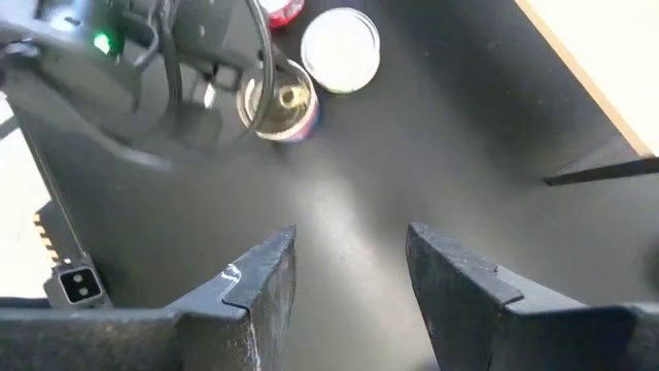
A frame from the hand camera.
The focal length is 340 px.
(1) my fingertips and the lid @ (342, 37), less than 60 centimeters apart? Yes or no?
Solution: yes
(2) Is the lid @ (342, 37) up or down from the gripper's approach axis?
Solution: up
